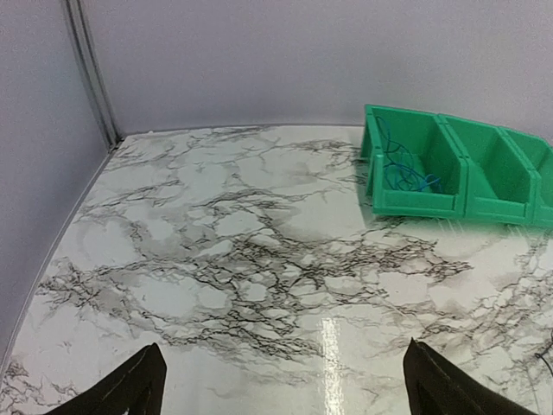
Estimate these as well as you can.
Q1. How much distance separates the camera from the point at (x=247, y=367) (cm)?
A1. The point at (x=247, y=367) sits about 23.4 cm away.

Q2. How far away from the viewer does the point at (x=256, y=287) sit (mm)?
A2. The depth is 292 mm.

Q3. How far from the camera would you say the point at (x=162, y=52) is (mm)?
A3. Roughly 446 mm.

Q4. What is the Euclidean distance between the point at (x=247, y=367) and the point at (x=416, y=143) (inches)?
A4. Just about 16.0 in.

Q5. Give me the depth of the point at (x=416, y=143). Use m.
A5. 0.434 m from the camera.

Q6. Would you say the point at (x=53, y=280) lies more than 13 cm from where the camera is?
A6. yep

